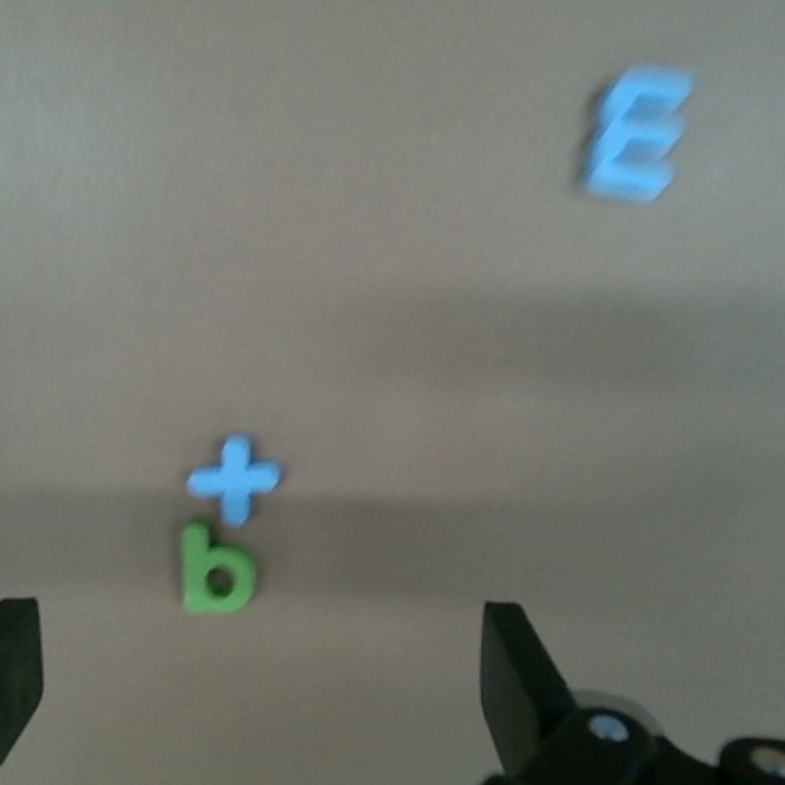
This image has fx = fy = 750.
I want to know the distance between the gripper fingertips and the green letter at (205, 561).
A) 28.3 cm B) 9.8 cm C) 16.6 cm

B

